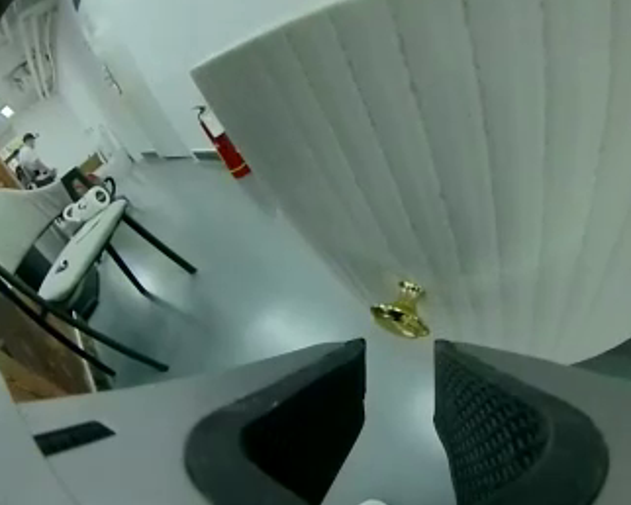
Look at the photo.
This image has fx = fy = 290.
the point at (251, 192) camera depth:
5.3 feet.
camera-to-point at (151, 177) distance:
9.7 feet.
the point at (385, 374) depth from viewpoint:
2.3 feet.
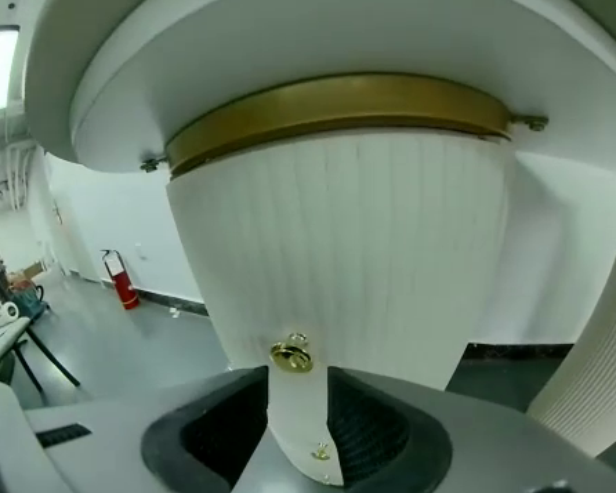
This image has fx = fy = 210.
the point at (120, 388) camera depth:
2.0 feet.
camera-to-point at (365, 246) distance:
0.3 feet.
the point at (390, 289) depth from viewpoint:
0.3 feet.
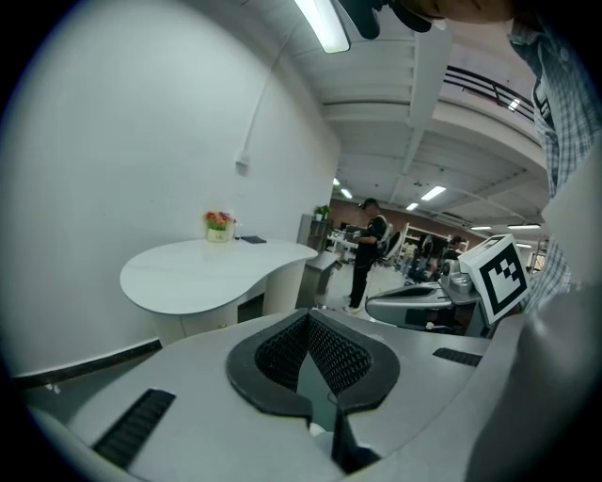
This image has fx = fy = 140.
the grey cabinet near (315, 270) camera depth:
5.8 feet.
camera-to-point at (433, 255) distance:
11.3 feet.
the point at (291, 145) depth from viewpoint:
4.1 feet.
